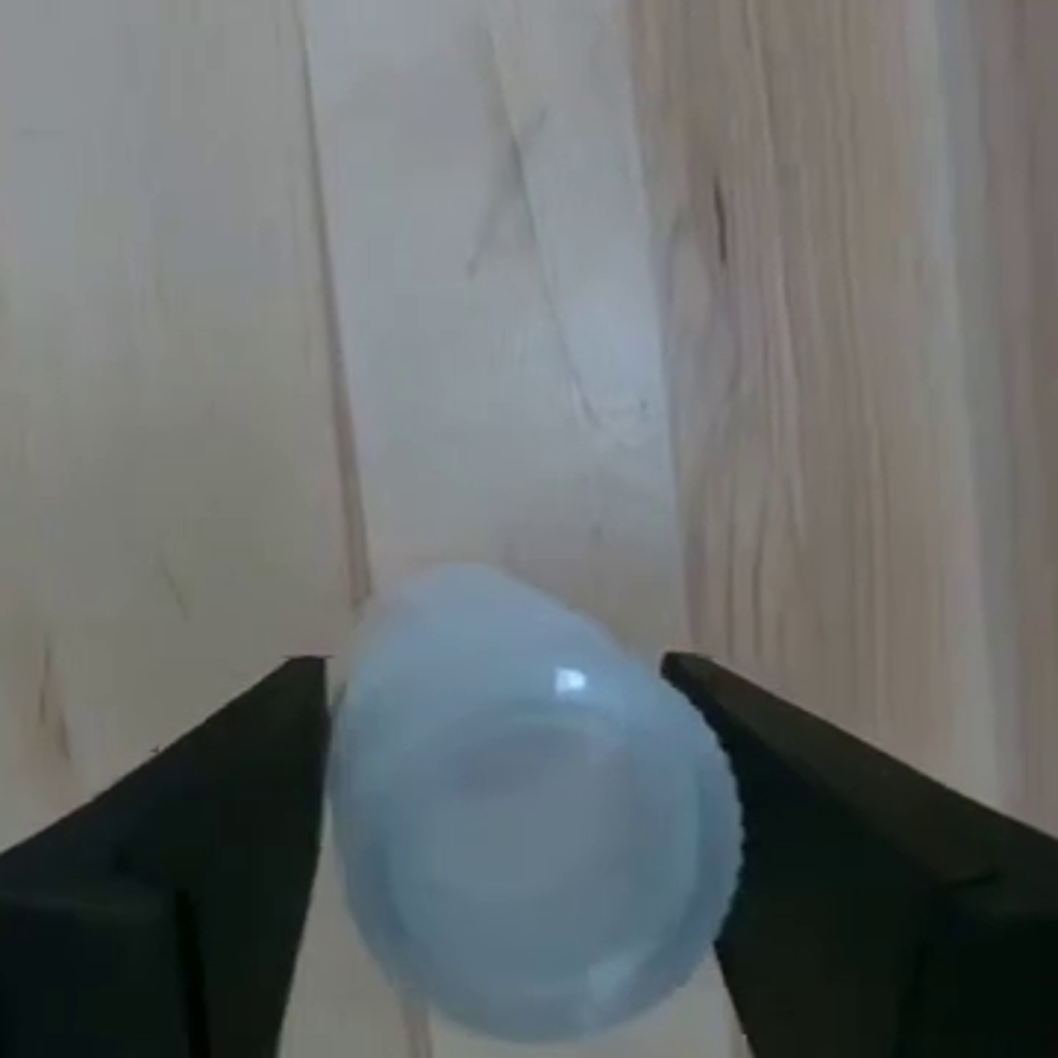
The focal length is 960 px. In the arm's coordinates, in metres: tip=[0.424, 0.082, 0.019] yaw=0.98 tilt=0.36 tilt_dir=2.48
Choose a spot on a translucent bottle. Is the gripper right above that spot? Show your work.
Translucent bottle: pixel (451, 706)
Going straight down, the gripper lands at: (495, 695)
Error right in the picture: about -0.008 m
Error up in the picture: about 0.004 m
Picture right, in the arm's axes = (cos(yaw), sin(yaw)) = (cos(0.98), sin(0.98)) = (0.557, 0.830)
Picture up, in the arm's axes = (-sin(yaw), cos(yaw)) = (-0.830, 0.557)
Move = error right * picture right + error up * picture up = -0.008 * (0.557, 0.830) + 0.004 * (-0.830, 0.557) = (-0.008, -0.004) m
Goal = tip + move = (0.424, 0.082) + (-0.008, -0.004) = (0.416, 0.078) m
Distance to move = sqrt((-0.008)^2 + (-0.004)^2) = 0.009 m
Lined up (within 0.02 m)? 0.009 < 0.02, so yes
